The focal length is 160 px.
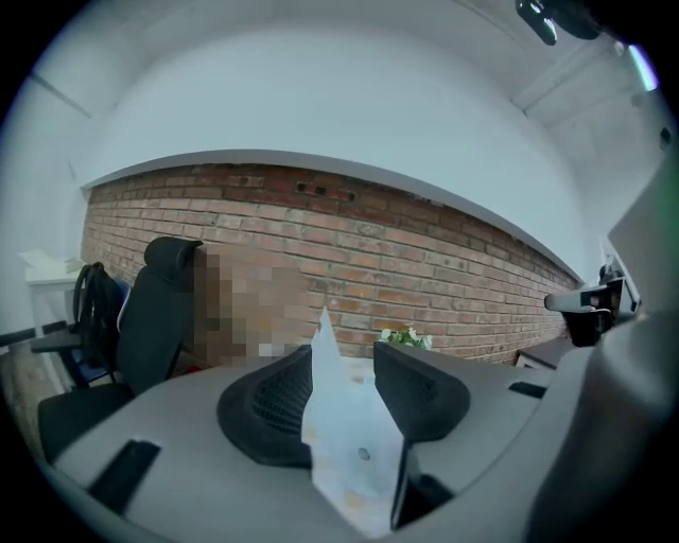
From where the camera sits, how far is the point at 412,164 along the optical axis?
445 millimetres

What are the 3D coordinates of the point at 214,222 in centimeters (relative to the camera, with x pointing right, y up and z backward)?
(-50.1, 18.9, -53.1)

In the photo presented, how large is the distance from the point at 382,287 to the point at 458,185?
0.480 metres

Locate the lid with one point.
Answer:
(337, 425)

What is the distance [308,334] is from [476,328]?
0.808 m

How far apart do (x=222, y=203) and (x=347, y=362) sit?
2.592 ft

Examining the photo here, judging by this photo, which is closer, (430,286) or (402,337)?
(402,337)

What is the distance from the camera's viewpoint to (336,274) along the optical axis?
57.5 centimetres

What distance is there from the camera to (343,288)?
578mm

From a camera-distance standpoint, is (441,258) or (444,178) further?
(441,258)

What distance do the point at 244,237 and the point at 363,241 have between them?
44.7 cm

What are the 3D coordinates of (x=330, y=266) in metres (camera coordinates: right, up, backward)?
(-0.035, 0.010, -0.573)

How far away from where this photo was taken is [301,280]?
56.5 cm

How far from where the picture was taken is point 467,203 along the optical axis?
0.490 m

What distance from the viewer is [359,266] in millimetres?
582

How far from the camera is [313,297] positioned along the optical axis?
1.867 ft

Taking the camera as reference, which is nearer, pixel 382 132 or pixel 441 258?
pixel 382 132

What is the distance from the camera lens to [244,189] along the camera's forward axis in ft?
1.771
